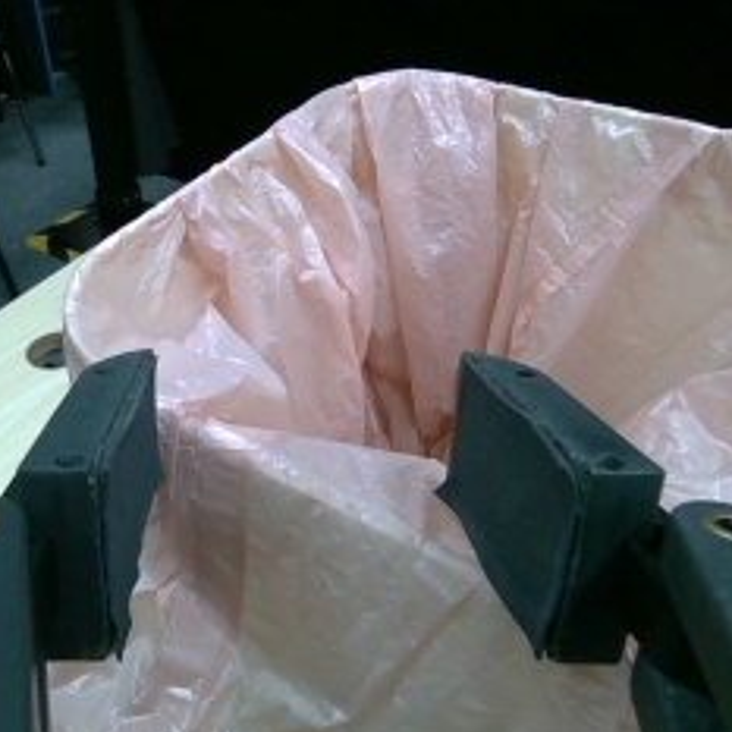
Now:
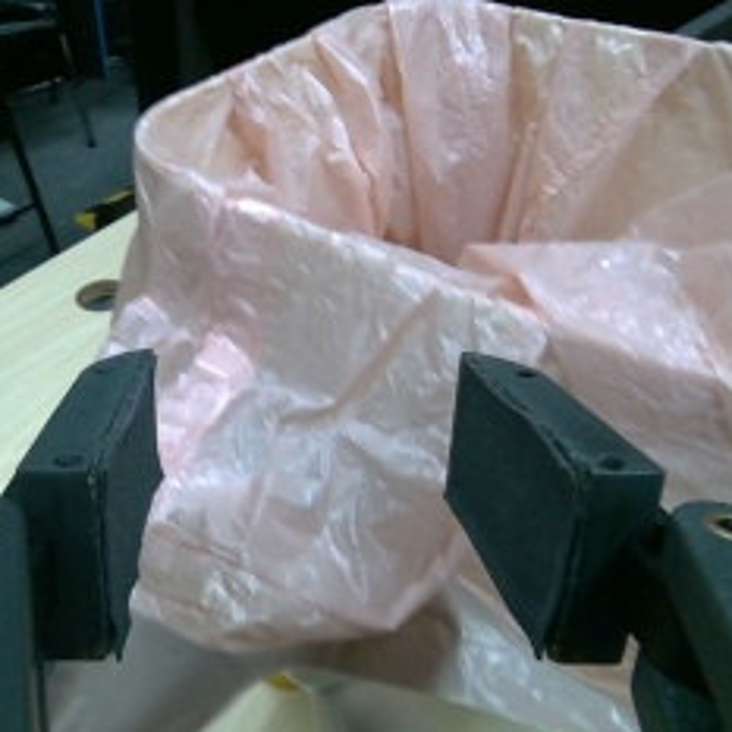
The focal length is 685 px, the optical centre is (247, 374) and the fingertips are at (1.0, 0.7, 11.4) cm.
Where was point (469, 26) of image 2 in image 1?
[449, 104]
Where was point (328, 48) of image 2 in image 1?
[292, 145]
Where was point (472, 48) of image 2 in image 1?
[454, 129]
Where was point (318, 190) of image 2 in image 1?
[291, 313]
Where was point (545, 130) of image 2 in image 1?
[539, 220]
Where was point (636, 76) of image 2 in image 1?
[640, 164]
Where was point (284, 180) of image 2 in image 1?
[249, 310]
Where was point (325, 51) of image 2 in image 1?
[289, 149]
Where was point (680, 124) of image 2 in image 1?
[690, 215]
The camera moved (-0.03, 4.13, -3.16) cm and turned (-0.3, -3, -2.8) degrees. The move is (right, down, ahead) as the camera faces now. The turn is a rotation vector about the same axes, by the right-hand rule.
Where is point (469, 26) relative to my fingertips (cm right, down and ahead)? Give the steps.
Match in image 1: (449, 104)
Lens distortion: small
Without the rotation = (449, 104) rotated by (0.3, 3, 2.8) degrees = (502, 106)
Disparity in y = 106 - 26 = 80 px
Pixels from centre = 106 - 374 = -268 px
Depth = (focal length × move down - pixels from centre × move ahead) / disparity = (685 × 4.13 - (-268) × (-3.16)) / 80 = (2829.05 - 846.88) / 80 = 1982.17 / 80 = 24.8 cm
Right of the camera = (x - centre x) × depth / focal length = (469 - 247) × 24.8 / 685 = 8.0 cm
Down from the camera = (y - centre y) × depth / focal length = (26 - 374) × 24.8 / 685 = -12.6 cm
From the fingertips = (right, down, depth) - fingertips = (8.0, -12.6, 24.8) - (1.0, 0.7, 11.4) = (7.0, -13.3, 13.4) cm
Is that point where the fingertips would close? no
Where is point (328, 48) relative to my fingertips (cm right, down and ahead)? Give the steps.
Match in image 1: (292, 145)
Lens distortion: small
Without the rotation = (292, 145) rotated by (0.3, 3, 2.8) degrees = (340, 143)
Disparity in y = 143 - 48 = 95 px
Pixels from centre = 143 - 374 = -231 px
Depth = (focal length × move down - pixels from centre × move ahead) / disparity = (685 × 4.13 - (-231) × (-3.16)) / 95 = (2829.05 - 729.96) / 95 = 2099.09 / 95 = 22.1 cm
Right of the camera = (x - centre x) × depth / focal length = (328 - 247) × 22.1 / 685 = 2.6 cm
Down from the camera = (y - centre y) × depth / focal length = (48 - 374) × 22.1 / 685 = -10.5 cm
From the fingertips = (right, down, depth) - fingertips = (2.6, -10.5, 22.1) - (1.0, 0.7, 11.4) = (1.6, -11.2, 10.7) cm
Is that point where the fingertips would close? no
